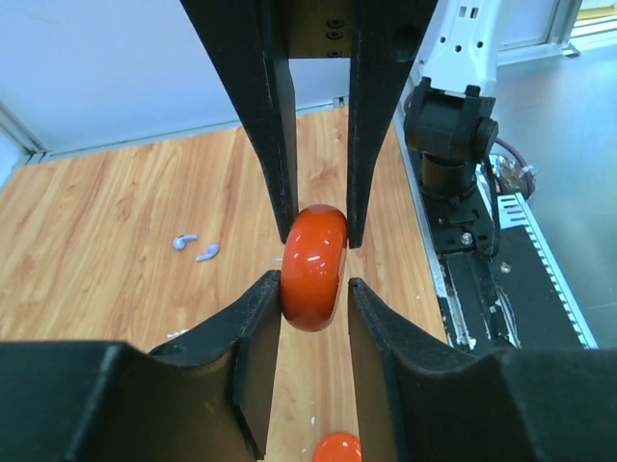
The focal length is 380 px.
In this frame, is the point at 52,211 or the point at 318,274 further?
the point at 52,211

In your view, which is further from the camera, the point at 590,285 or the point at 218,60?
the point at 590,285

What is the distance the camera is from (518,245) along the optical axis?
0.414 metres

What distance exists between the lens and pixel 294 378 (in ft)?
1.238

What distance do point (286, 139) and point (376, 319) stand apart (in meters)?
0.066

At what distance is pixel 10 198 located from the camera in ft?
2.161

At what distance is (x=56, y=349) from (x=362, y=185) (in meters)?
0.108

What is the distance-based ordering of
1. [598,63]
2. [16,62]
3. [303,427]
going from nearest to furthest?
[303,427] < [598,63] < [16,62]

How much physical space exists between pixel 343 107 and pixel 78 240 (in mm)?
468

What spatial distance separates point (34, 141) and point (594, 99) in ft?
3.353

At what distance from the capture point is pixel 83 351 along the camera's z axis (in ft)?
0.110

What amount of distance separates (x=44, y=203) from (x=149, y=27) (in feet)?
1.132

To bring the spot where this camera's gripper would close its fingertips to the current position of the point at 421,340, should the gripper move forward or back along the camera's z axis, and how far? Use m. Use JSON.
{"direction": "back", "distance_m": 0.067}

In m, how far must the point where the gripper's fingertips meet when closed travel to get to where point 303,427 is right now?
0.257

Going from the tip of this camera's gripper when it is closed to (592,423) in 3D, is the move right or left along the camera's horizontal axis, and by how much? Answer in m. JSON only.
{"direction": "right", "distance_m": 0.023}

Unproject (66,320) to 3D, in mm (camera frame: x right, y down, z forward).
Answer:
(-317, 109, 475)

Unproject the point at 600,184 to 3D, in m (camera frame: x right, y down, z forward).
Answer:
(0.343, -0.060, 0.446)

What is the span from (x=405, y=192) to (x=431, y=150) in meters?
0.114

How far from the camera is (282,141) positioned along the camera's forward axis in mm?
122

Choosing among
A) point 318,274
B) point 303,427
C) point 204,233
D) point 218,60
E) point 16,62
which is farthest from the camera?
point 16,62

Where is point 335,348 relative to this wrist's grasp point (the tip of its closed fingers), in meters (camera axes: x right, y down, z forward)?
(0.023, 0.100, 0.239)

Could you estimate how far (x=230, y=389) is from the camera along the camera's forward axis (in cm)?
6.9

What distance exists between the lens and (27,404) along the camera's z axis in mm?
31

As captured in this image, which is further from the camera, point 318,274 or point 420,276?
point 420,276

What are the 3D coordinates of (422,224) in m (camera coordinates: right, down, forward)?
(0.132, -0.012, 0.460)

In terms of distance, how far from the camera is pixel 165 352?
7.1cm

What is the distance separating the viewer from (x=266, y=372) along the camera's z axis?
0.359 ft
